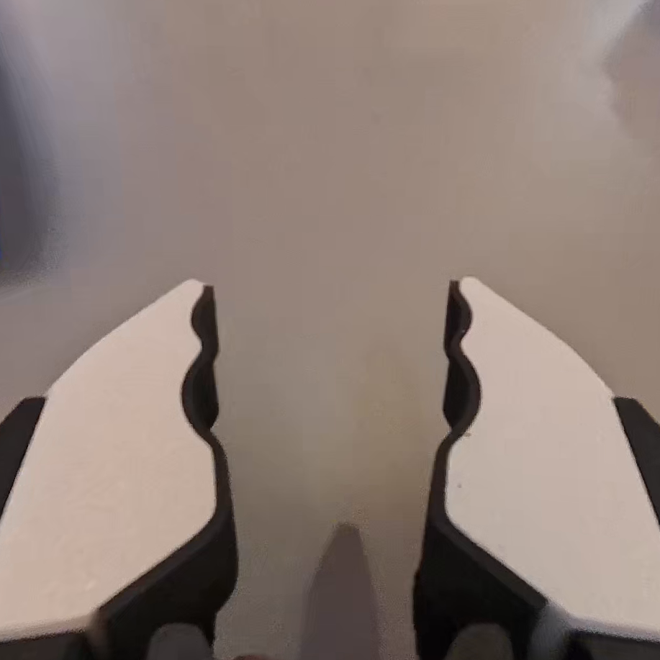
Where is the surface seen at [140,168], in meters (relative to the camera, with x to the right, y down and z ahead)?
(-0.082, -0.069, 0.253)

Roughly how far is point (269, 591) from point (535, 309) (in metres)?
0.16

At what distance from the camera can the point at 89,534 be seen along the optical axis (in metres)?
0.07

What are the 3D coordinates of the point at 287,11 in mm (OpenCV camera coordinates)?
(-25, -185, 338)

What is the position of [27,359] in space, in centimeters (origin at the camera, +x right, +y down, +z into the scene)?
(-10.1, 1.0, 19.6)

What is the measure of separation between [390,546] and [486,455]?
115mm

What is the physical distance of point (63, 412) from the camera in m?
0.09

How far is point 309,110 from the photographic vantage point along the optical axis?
0.961ft

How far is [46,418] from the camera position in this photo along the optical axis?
8.7cm

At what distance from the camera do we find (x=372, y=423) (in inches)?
8.08

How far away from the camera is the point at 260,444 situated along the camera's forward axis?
0.19 meters

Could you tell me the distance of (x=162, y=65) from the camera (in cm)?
29.3

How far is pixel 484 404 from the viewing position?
8.9 centimetres

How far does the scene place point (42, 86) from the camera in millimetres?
269
